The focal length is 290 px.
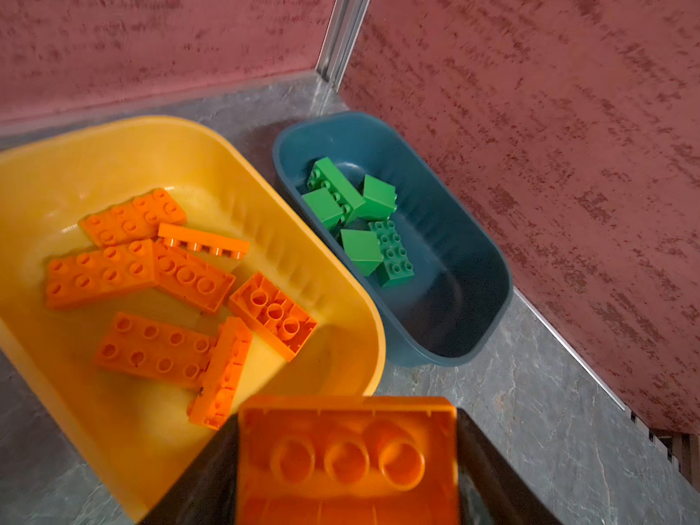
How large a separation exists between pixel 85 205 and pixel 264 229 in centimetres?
12.9

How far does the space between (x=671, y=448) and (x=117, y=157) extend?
2.388 ft

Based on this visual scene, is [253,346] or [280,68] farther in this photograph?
[280,68]

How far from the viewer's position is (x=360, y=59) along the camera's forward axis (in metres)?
0.47

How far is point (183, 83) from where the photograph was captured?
34.4cm

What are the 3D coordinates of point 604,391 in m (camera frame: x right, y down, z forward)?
(0.317, 0.150, 0.375)

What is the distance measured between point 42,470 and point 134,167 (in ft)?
0.62

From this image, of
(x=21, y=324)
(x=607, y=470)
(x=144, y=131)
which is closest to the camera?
(x=21, y=324)

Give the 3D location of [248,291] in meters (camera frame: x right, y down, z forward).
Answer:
(-0.079, 0.021, 0.230)

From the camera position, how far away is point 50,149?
17.7cm

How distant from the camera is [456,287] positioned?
0.34 metres

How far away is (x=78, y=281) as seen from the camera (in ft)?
0.62

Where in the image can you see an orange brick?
(346,463)

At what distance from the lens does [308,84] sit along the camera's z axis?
1.379 ft

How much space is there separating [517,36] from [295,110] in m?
0.27

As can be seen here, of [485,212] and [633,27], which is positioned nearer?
[633,27]

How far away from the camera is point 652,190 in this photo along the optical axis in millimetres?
323

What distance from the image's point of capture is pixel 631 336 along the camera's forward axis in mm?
403
